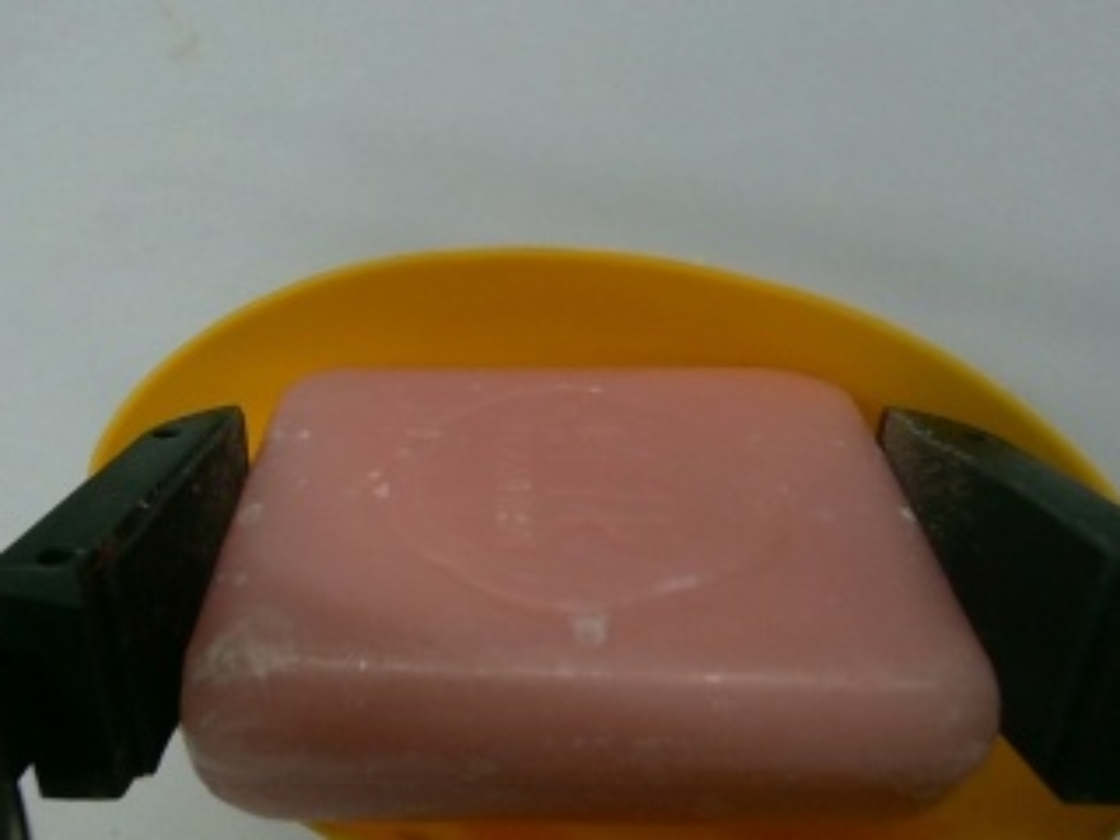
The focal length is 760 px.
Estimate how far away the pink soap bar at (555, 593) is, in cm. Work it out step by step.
True span ~ 7.1 cm
Opposite edges: (211, 593), (950, 593)
Span in the image = 950 - 211 = 739 px
Distance from the camera = focal length * true span / span in the image = 760 * 7.1 / 739 = 7.3 cm
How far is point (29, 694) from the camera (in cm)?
6.4
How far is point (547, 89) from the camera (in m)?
0.178
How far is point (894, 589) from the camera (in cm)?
7.1
